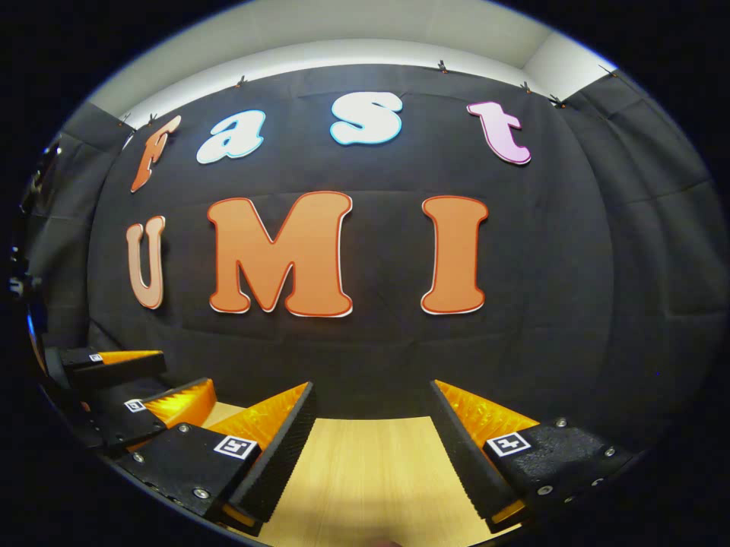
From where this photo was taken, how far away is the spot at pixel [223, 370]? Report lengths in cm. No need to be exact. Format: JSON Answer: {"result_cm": 56}
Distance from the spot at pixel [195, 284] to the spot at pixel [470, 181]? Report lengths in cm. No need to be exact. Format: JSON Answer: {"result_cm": 78}
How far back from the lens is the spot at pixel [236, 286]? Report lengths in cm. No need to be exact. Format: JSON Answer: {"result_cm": 54}
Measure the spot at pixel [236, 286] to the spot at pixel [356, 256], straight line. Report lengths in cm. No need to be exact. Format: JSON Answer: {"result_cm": 30}
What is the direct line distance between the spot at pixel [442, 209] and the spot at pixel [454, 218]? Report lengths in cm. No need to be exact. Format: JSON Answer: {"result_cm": 4}
